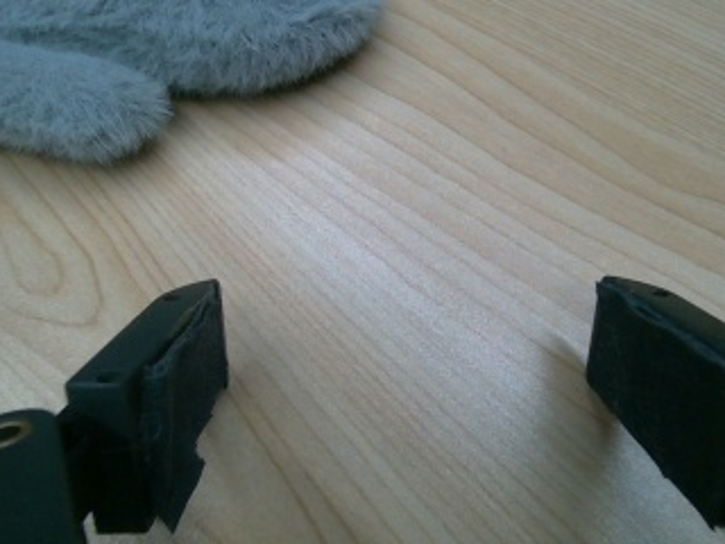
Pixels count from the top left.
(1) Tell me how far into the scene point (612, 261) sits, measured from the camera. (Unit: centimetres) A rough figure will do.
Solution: 12 centimetres.
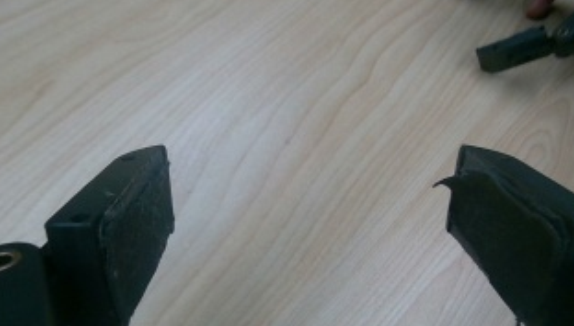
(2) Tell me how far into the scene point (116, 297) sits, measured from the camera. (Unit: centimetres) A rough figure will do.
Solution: 7 centimetres.
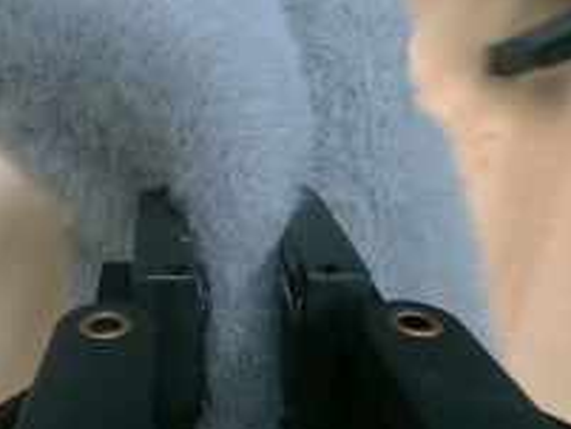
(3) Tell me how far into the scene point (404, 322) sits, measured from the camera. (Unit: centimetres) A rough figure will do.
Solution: 8 centimetres.
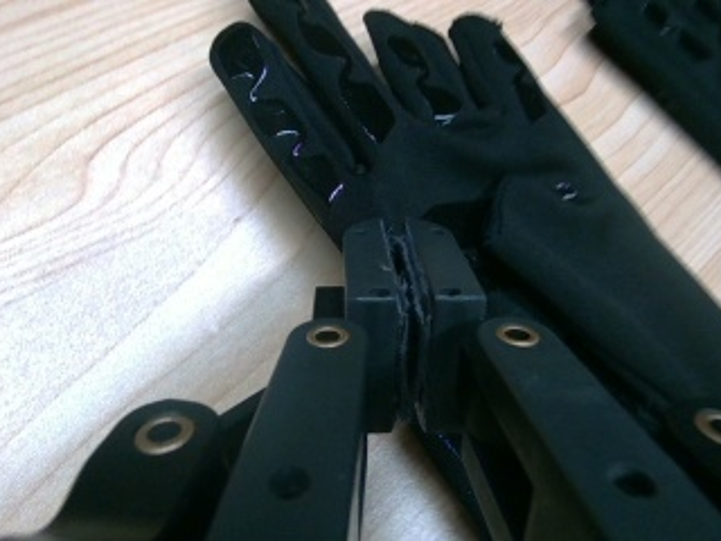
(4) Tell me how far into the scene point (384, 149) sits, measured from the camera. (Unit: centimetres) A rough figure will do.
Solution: 13 centimetres.
